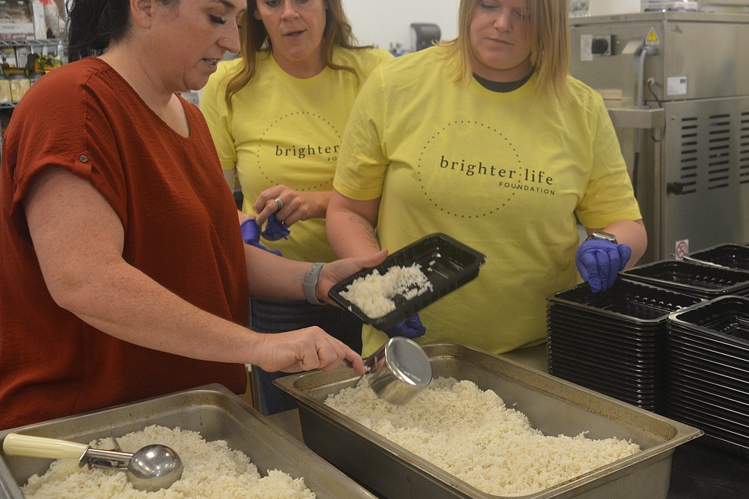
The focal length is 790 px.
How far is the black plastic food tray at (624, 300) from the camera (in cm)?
147.3
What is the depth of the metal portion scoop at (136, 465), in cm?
108.5
